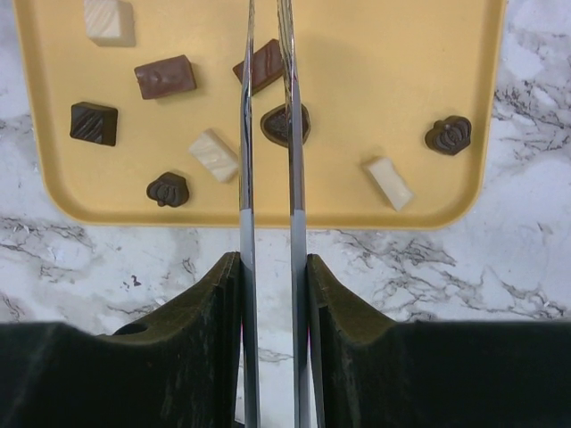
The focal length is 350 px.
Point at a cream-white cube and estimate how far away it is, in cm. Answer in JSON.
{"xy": [110, 22], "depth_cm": 21.9}
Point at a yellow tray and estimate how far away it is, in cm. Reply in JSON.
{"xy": [389, 67], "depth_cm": 22.9}
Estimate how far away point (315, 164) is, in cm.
24.8
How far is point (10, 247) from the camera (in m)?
0.280
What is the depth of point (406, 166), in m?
0.244
